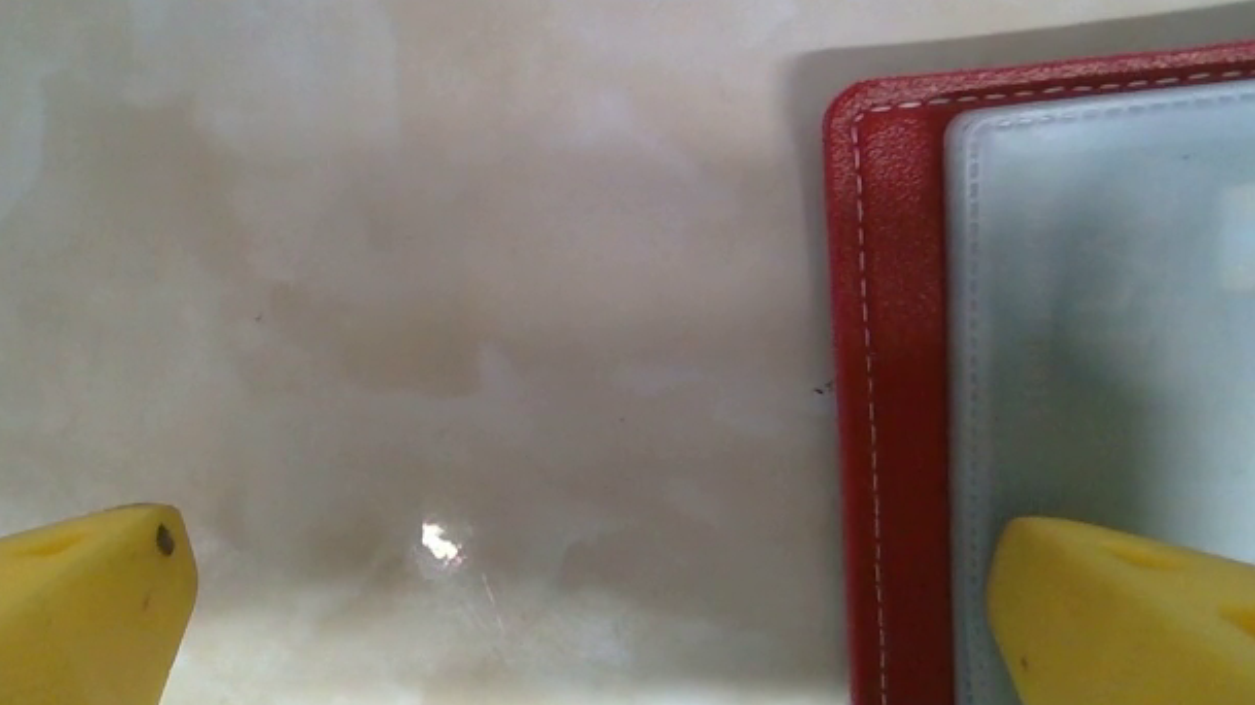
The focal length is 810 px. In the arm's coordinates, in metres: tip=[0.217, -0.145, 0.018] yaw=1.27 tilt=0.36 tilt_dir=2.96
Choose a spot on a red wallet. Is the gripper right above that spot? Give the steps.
Red wallet: at (885, 124)
Spot straight below the gripper: (596, 515)
Error right in the image ≈ 0.033 m
Error up in the image ≈ 0.050 m
Image right, in the arm's axes = (cos(yaw), sin(yaw)) = (cos(1.27), sin(1.27)) = (0.296, 0.955)
Image up, in the arm's axes = (-sin(yaw), cos(yaw)) = (-0.955, 0.296)
Move = error right * image right + error up * image up = 0.033 * (0.296, 0.955) + 0.050 * (-0.955, 0.296) = (-0.038, 0.046) m
Target = tip + move = (0.217, -0.145) + (-0.038, 0.046) = (0.179, -0.099) m
Length of the move = sqrt((-0.038)^2 + 0.046^2) = 0.060 m
Lined up (within 0.02 m)? 0.060 >= 0.02, so no
